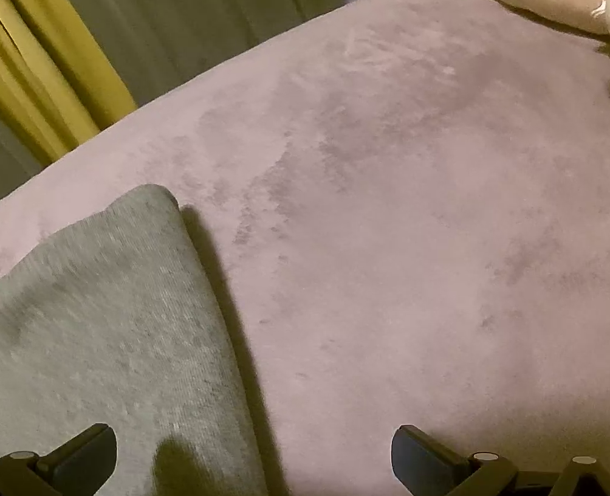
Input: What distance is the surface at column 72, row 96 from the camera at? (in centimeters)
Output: Depth: 105.1 cm.
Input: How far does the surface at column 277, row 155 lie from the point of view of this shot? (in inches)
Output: I'd estimate 13.3 in.
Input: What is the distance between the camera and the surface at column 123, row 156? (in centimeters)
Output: Depth: 44.2 cm.
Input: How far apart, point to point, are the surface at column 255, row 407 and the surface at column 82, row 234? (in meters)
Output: ~0.163 m
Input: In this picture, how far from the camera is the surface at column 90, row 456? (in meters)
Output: It's about 0.101 m away.
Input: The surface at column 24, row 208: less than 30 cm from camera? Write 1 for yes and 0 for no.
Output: 0
